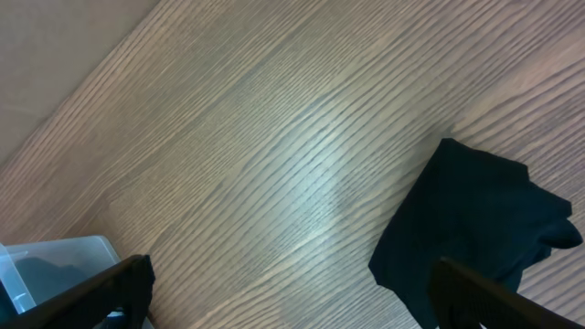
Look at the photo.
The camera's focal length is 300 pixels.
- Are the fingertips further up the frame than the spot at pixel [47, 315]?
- Yes.
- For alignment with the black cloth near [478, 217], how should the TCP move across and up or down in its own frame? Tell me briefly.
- Go 18.0cm right and 9.4cm down.
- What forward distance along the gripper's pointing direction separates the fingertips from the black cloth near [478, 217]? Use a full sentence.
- The fingertips would draw level with the black cloth near [478, 217] after a forward move of 16.5cm.
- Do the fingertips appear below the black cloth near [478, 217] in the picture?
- Yes.
